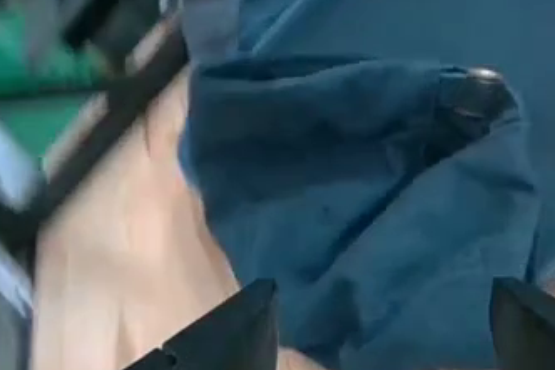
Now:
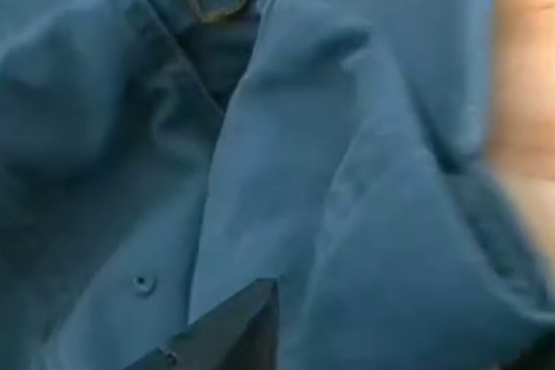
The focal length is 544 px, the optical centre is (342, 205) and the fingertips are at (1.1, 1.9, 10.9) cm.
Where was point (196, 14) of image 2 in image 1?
[454, 104]
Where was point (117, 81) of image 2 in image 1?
[393, 110]
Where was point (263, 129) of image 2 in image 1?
[448, 192]
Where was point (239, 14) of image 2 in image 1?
[477, 119]
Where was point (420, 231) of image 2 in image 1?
[491, 308]
